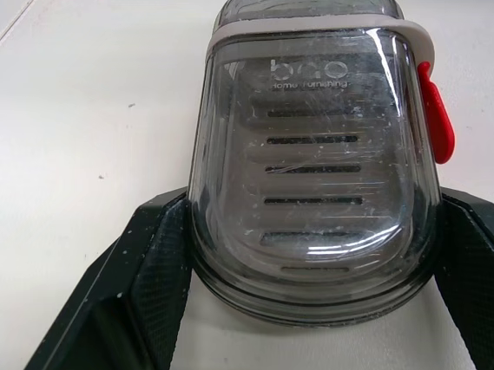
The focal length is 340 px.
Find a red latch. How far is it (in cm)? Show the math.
Position in the image: (440, 130)
Opposite edges: (426, 62), (447, 161)
Size in the image = sqrt((447 - 426)**2 + (161 - 62)**2) = 101 px
True size ~ 3.0 cm
Depth = focal length * true size / size in the image = 340 * 3.0 / 101 = 10.1 cm
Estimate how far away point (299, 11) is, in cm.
9.9
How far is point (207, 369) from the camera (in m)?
0.086
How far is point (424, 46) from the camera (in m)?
0.100
